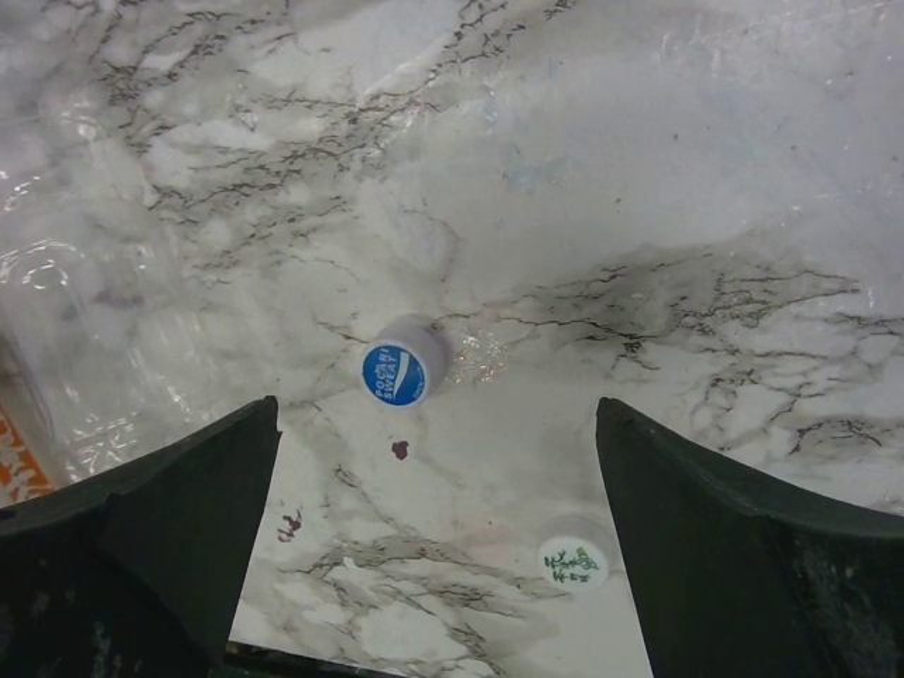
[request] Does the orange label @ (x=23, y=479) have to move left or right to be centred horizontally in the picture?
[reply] Right.
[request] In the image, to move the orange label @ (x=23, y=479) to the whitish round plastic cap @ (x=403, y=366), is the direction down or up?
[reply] Up.
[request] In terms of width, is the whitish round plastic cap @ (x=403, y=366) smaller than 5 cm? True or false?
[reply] True.
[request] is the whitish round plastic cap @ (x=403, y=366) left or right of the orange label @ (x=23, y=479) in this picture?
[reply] Right.
